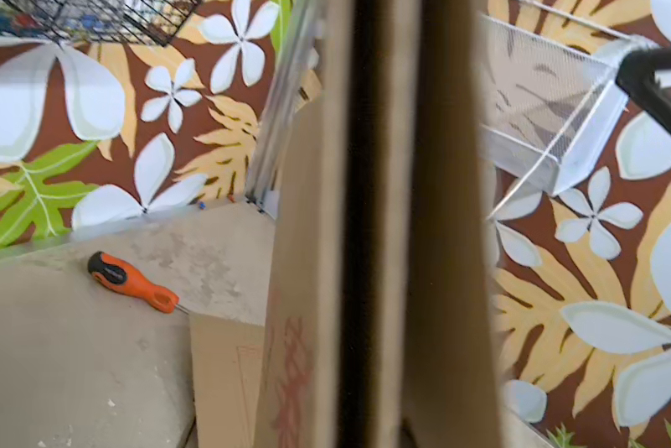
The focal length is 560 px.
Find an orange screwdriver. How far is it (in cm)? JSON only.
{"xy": [114, 274], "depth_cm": 64.0}
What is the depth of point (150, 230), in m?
0.776
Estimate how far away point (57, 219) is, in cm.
71.7
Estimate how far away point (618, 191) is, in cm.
65.9
